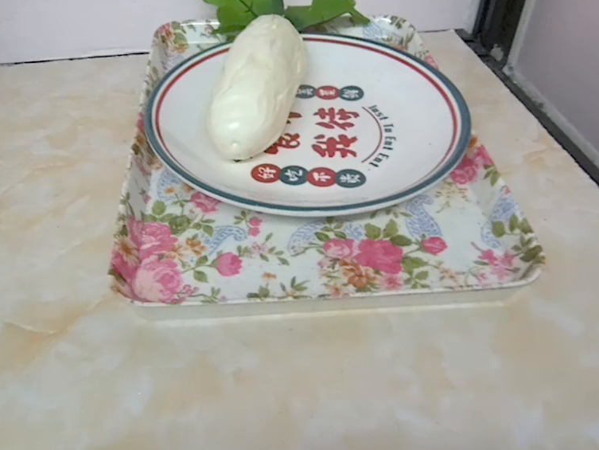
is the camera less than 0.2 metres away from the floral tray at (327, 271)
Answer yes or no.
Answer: no
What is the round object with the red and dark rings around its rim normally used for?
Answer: It is a plate, which is normally used for serving food.
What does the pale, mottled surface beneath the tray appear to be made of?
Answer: It appears to be made of marble or marble-effect tile.
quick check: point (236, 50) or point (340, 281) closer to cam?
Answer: point (340, 281)
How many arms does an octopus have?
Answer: Eight arms.
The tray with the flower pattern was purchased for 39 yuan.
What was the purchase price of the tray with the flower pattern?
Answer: The tray was purchased for 39 yuan.
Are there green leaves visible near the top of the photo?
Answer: Yes, there are.
